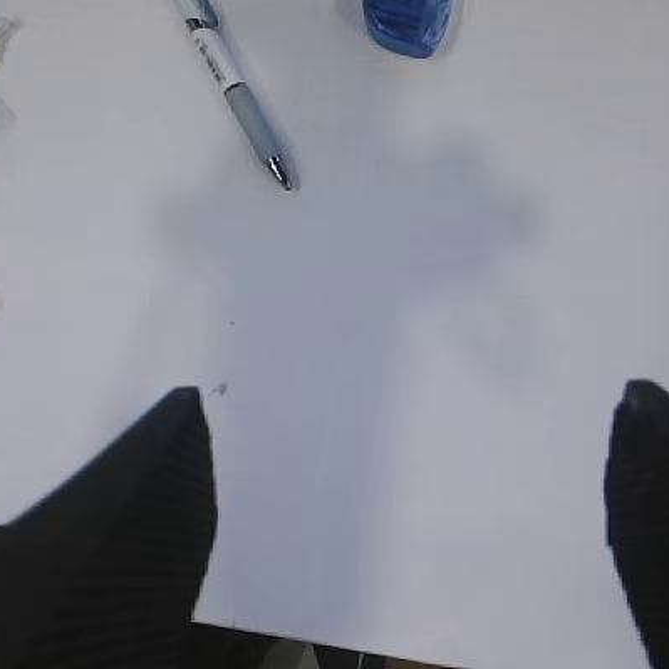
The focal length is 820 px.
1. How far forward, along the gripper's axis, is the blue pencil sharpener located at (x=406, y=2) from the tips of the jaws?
29.9 cm
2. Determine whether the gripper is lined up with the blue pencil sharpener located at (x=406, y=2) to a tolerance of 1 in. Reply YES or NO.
YES
